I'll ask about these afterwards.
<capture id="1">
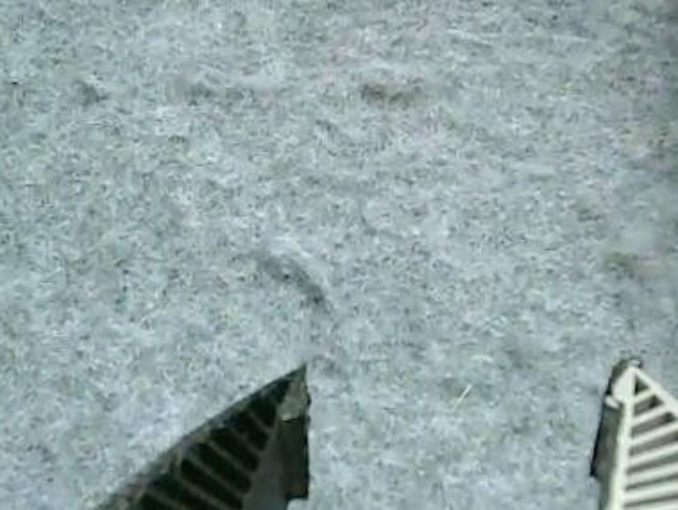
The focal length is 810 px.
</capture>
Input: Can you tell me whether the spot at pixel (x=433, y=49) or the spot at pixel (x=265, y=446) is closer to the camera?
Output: Should be the spot at pixel (x=265, y=446).
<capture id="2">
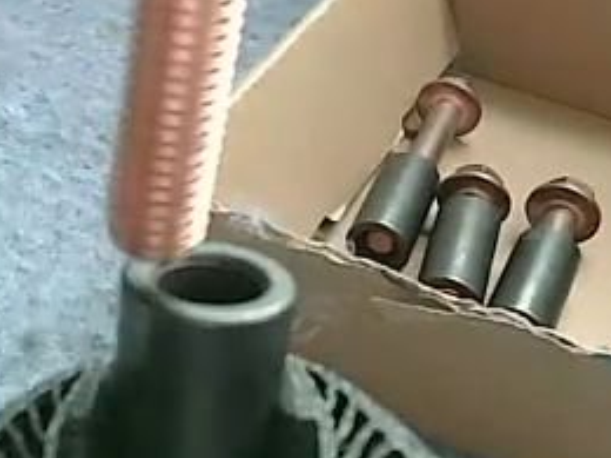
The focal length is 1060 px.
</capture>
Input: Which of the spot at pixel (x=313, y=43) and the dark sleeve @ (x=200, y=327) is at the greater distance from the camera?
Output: Farther: the spot at pixel (x=313, y=43)
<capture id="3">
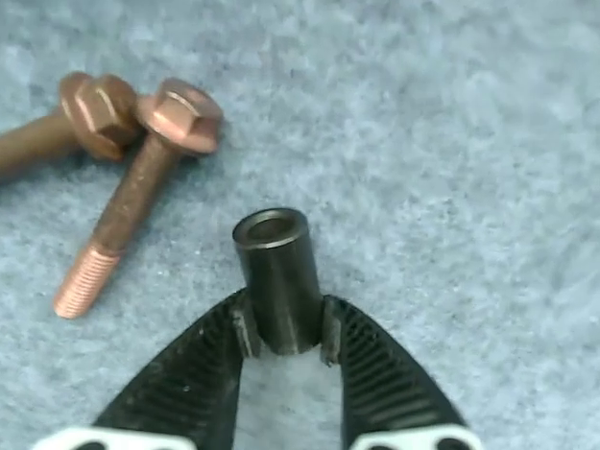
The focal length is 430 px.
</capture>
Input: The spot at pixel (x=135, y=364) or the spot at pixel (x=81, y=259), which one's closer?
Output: The spot at pixel (x=81, y=259) sits closer.
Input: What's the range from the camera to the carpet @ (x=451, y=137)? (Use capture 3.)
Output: Somewhere near 4.1 in.
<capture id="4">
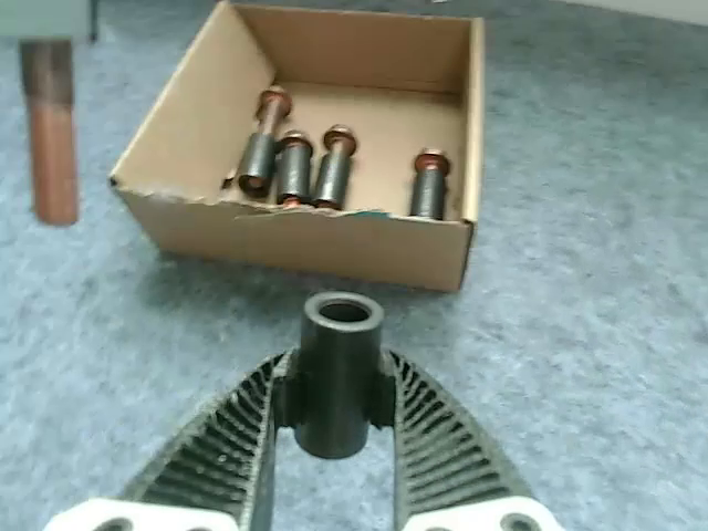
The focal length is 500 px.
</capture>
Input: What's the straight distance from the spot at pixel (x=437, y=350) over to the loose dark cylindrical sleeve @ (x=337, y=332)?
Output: My estimate is 4.8 in.
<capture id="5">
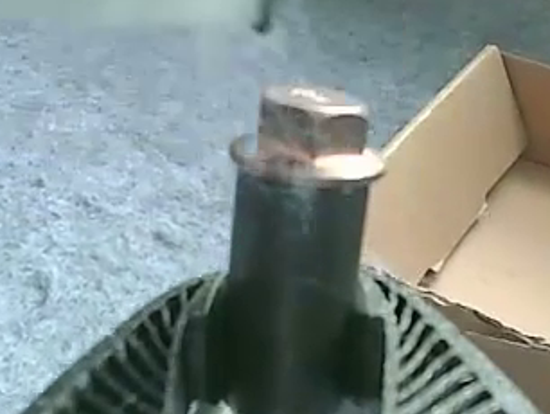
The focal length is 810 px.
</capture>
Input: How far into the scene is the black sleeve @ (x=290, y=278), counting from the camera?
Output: Estimated at 4.2 in.
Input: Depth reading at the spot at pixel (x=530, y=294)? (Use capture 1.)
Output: I'd say 6.8 in.
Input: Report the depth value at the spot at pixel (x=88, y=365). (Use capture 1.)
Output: Close to 6.9 in.
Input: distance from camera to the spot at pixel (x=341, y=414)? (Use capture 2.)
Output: Depth: 4.5 in.
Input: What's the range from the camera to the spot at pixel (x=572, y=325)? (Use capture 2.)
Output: Looks like 11.1 in.
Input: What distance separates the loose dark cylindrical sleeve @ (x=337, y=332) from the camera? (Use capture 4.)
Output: Its depth is about 4.0 in.
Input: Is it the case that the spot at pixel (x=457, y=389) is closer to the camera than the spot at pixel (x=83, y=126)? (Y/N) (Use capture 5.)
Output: Y
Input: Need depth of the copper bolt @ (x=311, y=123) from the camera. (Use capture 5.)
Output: The depth is 3.9 in.
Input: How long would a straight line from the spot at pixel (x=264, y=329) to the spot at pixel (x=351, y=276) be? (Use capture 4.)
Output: The distance is about 1.8 in.
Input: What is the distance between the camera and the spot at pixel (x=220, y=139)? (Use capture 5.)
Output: Looks like 15.3 in.
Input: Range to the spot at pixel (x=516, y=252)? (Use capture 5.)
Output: 12.5 in, roughly.
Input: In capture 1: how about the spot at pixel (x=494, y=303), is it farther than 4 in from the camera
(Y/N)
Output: Y
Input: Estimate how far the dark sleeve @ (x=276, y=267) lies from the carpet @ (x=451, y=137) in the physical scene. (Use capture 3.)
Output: I get 2.1 in.
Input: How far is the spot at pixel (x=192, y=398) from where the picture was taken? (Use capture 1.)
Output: The camera is 6.7 in from the spot at pixel (x=192, y=398).
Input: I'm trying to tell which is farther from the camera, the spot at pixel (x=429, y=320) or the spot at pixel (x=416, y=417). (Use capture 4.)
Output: That would be the spot at pixel (x=429, y=320).
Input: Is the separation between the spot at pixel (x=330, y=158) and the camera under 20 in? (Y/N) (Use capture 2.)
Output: Y
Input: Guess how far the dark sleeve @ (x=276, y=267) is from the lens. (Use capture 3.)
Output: Maybe 3.9 in.
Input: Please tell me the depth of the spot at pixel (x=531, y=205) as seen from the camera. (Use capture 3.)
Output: 4.3 in.
